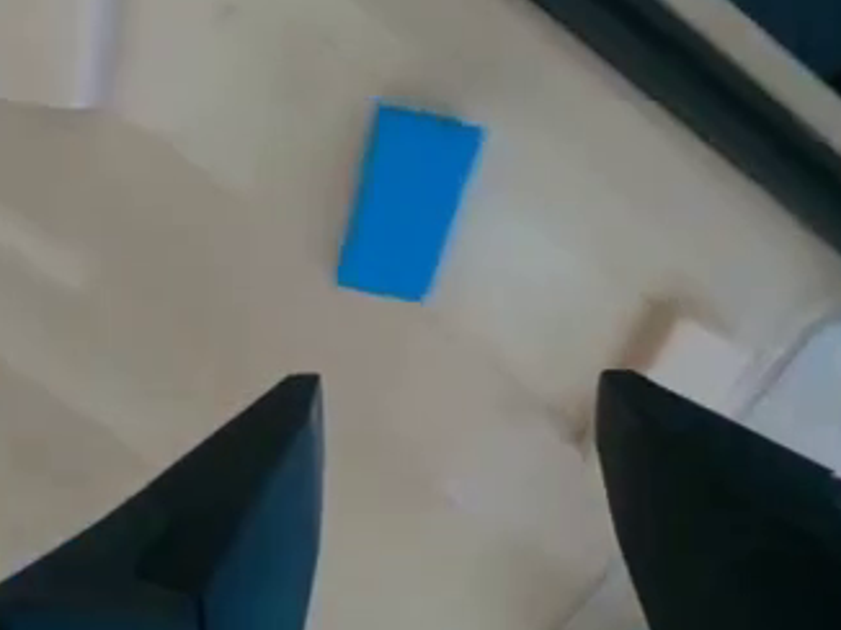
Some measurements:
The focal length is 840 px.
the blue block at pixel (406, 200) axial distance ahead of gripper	16 centimeters
